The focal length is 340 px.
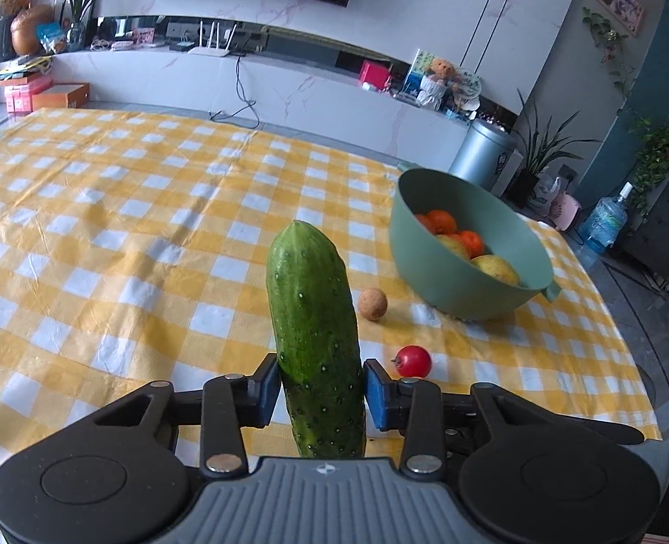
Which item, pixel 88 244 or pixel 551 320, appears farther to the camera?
pixel 551 320

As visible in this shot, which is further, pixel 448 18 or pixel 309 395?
pixel 448 18

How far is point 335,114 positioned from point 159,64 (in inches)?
37.95

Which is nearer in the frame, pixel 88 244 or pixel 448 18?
pixel 88 244

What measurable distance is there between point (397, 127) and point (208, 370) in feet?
5.53

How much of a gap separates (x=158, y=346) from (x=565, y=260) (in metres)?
0.68

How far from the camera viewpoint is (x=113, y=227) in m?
0.28

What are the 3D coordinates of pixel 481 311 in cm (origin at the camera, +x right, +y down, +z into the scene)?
(14.1, 3.7, 30.3)

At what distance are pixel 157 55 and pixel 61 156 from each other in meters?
1.44

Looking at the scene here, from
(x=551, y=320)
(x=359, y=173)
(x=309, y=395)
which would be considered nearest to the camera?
(x=309, y=395)

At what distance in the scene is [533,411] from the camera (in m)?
0.08

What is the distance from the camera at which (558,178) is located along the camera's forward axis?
178.3 centimetres

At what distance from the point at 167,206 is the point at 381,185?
0.31 meters

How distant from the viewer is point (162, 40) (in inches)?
55.80

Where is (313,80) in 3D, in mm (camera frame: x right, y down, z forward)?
(-95, -932, 1473)

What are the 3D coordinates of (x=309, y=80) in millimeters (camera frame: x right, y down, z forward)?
(-115, -933, 1472)

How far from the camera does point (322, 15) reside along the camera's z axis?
56.19 inches

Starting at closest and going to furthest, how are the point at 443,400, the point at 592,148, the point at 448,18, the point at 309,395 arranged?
1. the point at 443,400
2. the point at 309,395
3. the point at 448,18
4. the point at 592,148

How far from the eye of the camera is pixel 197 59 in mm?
1352

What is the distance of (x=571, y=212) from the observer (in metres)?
1.83

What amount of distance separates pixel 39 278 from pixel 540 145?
7.701 feet

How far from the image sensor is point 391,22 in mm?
1444

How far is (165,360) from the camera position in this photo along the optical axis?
0.21m
